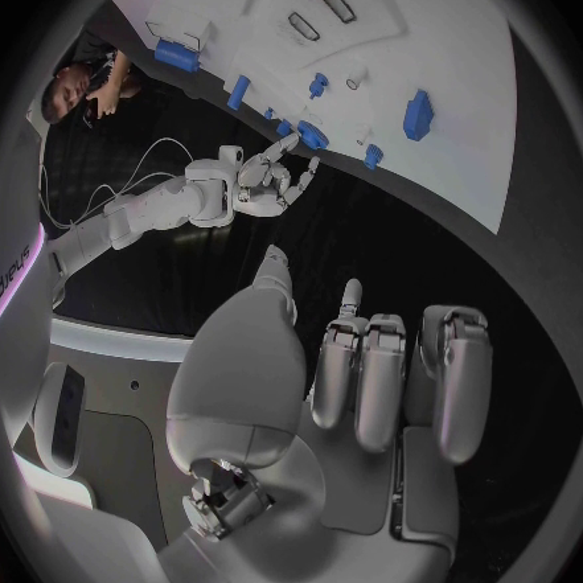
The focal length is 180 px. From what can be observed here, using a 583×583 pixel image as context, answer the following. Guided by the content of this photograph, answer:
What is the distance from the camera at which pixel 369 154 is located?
0.621 ft

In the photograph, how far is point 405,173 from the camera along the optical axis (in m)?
0.184

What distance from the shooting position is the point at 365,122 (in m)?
0.153

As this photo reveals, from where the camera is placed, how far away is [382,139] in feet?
0.521

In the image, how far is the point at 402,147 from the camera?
5.64 inches

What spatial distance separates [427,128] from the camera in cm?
8.2

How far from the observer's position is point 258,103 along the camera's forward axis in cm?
23.6

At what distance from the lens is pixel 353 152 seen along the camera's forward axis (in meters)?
0.246

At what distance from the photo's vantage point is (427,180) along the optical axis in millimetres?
153

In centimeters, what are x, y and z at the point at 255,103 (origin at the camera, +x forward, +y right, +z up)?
(24.2, -6.3, 25.8)
